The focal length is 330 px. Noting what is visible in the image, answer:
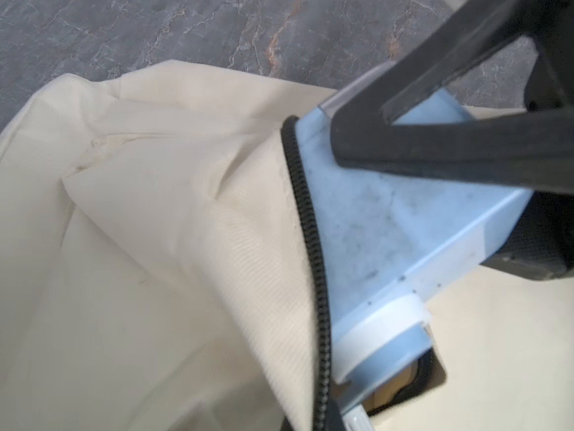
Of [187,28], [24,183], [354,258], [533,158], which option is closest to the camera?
[533,158]

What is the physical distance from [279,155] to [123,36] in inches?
11.15

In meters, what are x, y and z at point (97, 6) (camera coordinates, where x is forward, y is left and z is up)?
(0.328, 0.175, 0.182)

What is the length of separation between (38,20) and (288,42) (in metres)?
0.226

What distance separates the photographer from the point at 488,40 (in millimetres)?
84

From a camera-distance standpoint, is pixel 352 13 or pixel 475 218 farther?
pixel 352 13

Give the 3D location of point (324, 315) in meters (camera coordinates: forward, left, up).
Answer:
(0.084, -0.010, -0.024)

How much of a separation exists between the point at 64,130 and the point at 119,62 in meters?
0.115

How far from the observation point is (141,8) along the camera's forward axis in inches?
12.84

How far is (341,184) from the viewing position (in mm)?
97

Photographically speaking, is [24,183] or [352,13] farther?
[352,13]

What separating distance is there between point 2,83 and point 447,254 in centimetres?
36.7

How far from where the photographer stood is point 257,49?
0.309 m

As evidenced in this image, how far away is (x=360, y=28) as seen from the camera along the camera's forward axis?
31.7 centimetres

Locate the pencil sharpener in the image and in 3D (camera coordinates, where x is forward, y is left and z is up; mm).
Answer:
(381,229), at (89, -26, -4)

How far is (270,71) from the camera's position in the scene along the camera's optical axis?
11.80 inches

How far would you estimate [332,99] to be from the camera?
0.358 feet

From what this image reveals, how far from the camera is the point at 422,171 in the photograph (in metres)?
0.083
